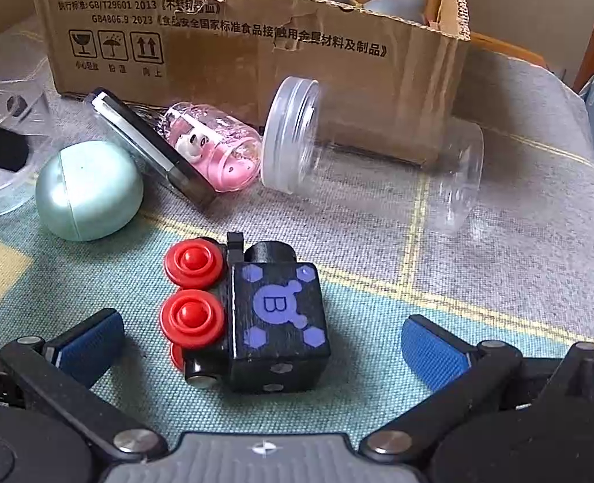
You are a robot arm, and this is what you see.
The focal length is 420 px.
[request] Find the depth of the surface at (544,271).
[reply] about 0.184 m
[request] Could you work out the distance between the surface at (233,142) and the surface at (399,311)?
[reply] about 0.099 m
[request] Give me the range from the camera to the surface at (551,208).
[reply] about 0.214 m
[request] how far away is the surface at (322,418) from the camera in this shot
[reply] about 0.134 m
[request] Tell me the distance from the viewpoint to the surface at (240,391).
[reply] about 0.131 m
